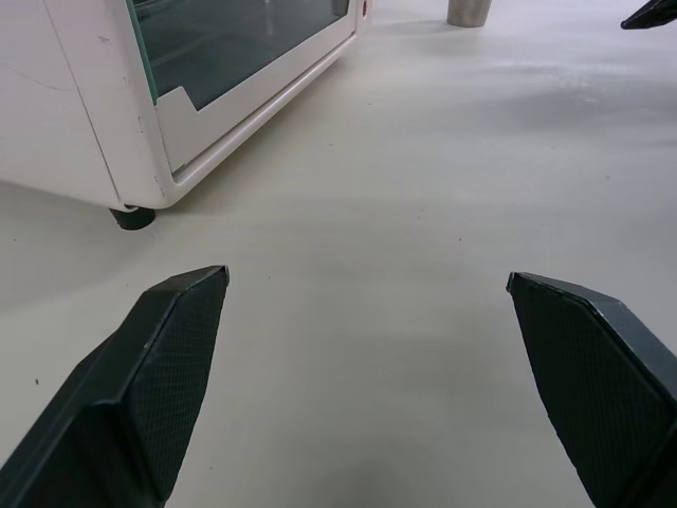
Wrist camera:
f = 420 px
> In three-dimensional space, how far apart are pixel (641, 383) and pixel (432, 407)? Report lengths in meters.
0.06 meters
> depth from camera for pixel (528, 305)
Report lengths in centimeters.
9 centimeters
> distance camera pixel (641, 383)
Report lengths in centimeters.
6 centimeters
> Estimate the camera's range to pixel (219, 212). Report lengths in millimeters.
203 millimeters
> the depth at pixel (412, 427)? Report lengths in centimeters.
11 centimeters
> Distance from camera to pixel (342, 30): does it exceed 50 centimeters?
no
